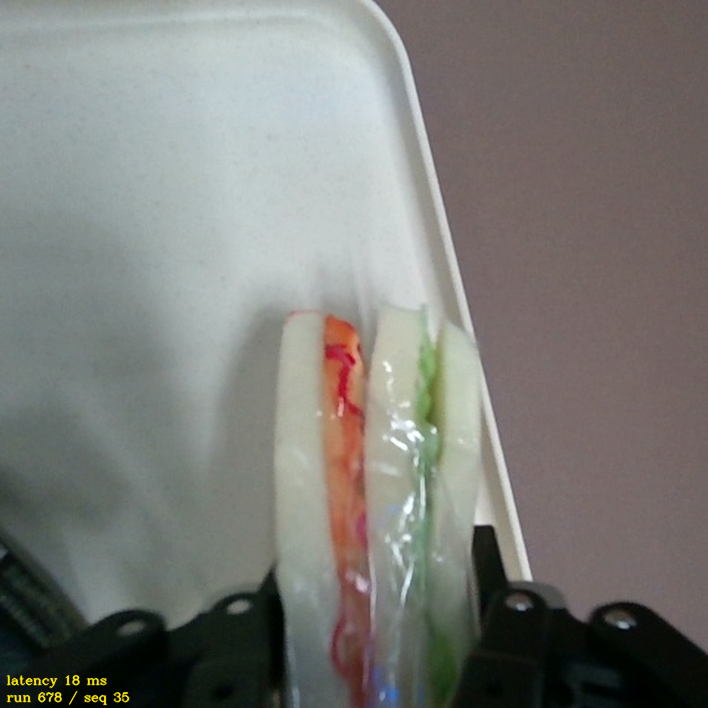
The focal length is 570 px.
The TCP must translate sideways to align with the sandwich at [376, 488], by 0.5 centimeters left.
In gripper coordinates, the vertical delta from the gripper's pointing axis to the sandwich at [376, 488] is 2.0 centimeters up.
